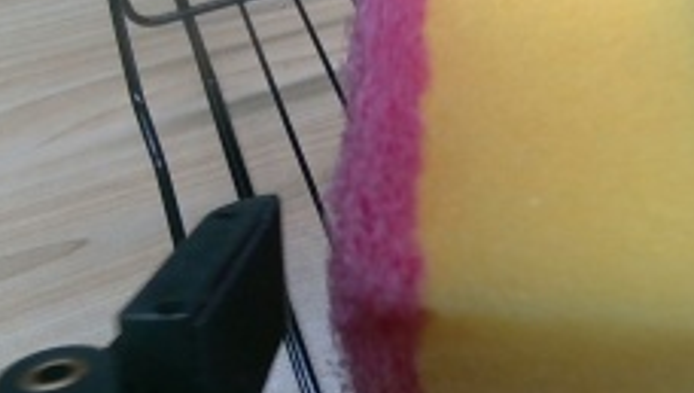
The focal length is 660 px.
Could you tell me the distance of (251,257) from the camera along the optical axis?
8.7 cm

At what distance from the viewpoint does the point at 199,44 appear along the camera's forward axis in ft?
0.824

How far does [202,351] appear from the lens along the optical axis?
2.79 inches

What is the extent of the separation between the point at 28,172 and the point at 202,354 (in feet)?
0.617

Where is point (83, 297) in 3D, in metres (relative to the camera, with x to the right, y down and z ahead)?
(-0.078, 0.030, 0.205)

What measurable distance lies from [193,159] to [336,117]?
0.051m

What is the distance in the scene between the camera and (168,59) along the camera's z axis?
0.849 feet

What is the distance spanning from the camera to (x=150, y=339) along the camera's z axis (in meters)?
0.071

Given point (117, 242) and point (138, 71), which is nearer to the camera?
point (117, 242)

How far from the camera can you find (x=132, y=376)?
0.072m

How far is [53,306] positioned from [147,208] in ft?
0.131

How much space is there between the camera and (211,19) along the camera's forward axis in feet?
0.882

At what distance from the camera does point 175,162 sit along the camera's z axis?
0.756 ft

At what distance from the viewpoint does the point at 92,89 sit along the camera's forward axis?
25.3cm

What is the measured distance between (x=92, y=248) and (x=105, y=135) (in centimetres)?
4.6

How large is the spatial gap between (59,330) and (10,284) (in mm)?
24

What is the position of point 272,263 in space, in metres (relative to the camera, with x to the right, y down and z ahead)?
(-0.010, 0.010, 0.096)

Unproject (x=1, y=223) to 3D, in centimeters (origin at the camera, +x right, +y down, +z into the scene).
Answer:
(-11.0, 0.9, 22.3)

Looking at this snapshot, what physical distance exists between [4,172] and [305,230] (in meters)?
0.106
